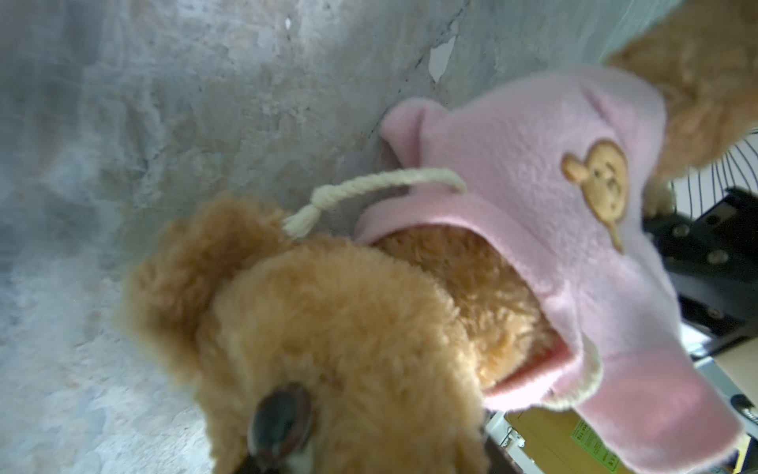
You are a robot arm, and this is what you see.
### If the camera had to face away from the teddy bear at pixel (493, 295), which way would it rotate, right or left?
left

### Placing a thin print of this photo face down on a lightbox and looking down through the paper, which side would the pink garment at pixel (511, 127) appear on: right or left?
left

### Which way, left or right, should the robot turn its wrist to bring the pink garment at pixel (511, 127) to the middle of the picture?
right

